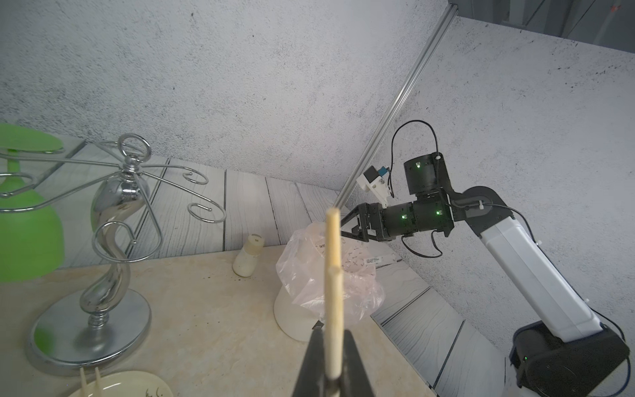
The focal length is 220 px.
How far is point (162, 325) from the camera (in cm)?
43.9
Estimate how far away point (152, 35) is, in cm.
35.3
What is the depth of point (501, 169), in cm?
64.0
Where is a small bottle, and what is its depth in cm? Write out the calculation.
Pixel: (243, 266)
Opposite edges: (239, 275), (259, 235)
Apparent size = √((259 - 239)² + (275 - 235)²) = 45 px
Physical size ≈ 12.2 cm
Depth = focal length · physical size / apparent size = 220 · 12.2 / 45 = 59.6 cm
